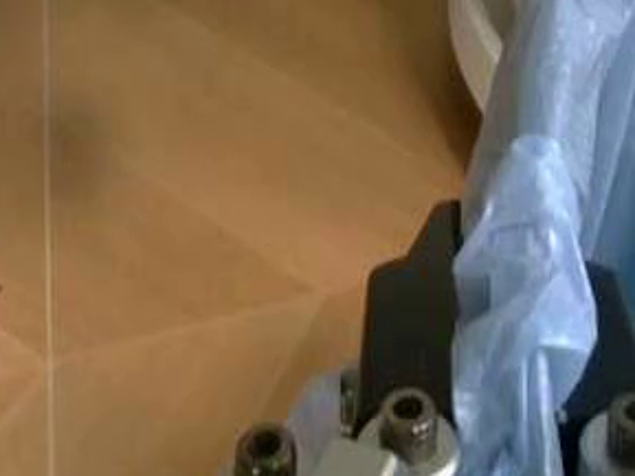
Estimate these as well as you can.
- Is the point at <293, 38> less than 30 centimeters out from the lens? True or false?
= false
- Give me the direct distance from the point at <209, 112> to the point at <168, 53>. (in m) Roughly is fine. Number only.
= 0.07
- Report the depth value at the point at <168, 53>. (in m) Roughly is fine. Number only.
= 0.68
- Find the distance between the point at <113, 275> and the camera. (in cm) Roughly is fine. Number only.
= 56
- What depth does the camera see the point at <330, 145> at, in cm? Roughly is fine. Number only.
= 63
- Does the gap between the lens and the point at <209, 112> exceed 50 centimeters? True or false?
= true
